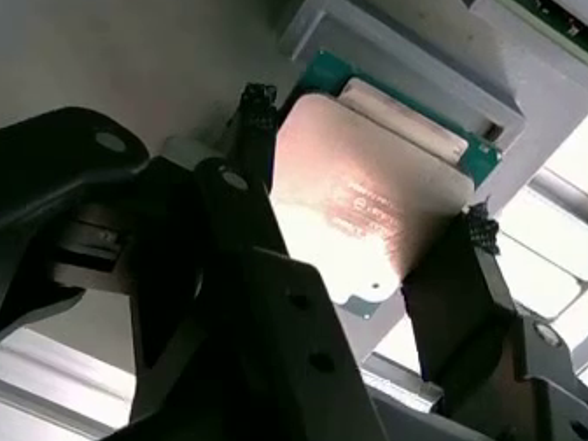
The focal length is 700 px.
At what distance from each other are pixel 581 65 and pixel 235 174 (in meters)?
0.07

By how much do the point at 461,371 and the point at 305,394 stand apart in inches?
2.52

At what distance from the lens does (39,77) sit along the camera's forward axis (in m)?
0.17

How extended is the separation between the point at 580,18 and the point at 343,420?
3.90 inches

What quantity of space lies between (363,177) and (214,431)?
0.08 m

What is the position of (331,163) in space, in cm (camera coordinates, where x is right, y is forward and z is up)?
(0.8, 14.0, 1.1)

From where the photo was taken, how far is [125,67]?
0.545 ft

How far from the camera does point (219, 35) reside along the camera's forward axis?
161mm

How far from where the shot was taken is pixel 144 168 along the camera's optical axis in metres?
0.11

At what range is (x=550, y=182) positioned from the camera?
188mm

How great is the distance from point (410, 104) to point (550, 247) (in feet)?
0.28

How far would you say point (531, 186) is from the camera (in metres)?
0.19

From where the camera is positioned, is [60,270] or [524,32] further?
[524,32]

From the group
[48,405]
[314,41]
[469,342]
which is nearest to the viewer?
[469,342]

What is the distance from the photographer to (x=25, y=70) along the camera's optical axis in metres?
0.17

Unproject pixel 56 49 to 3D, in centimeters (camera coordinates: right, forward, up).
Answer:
(-5.6, 16.4, 4.0)

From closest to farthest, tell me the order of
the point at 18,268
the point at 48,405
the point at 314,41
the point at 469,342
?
the point at 18,268, the point at 469,342, the point at 314,41, the point at 48,405

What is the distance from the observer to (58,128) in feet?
0.34

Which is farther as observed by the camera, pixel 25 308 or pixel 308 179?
pixel 308 179

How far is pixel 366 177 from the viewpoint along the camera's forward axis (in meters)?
0.14

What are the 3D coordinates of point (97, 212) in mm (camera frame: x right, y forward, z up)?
(-29, 103, 1)

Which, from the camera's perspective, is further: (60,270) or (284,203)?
(284,203)

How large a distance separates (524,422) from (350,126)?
66mm
